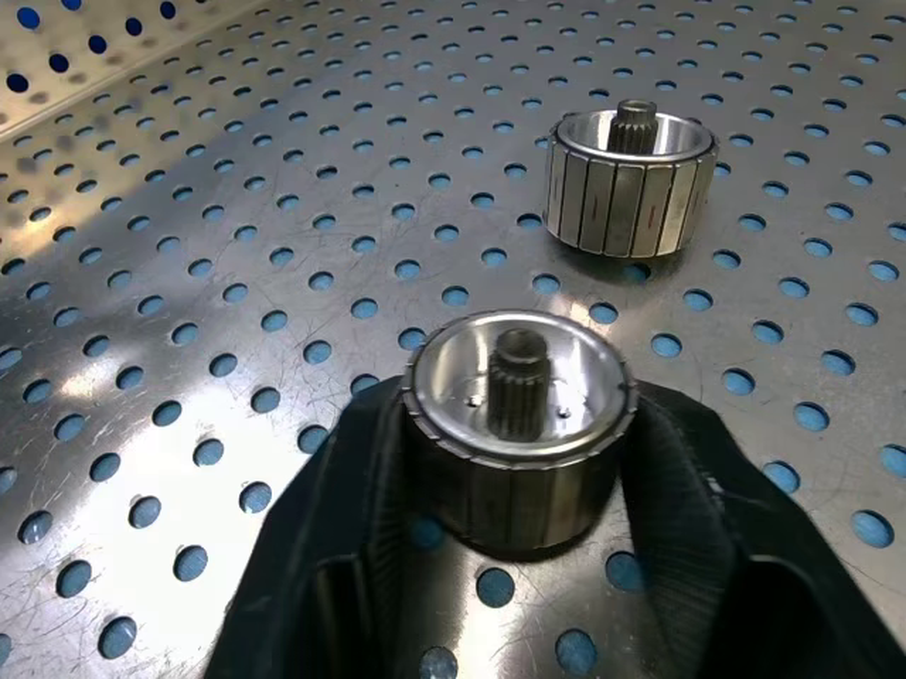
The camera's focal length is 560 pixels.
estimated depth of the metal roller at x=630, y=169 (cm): 11.4
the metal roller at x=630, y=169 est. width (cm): 3.4
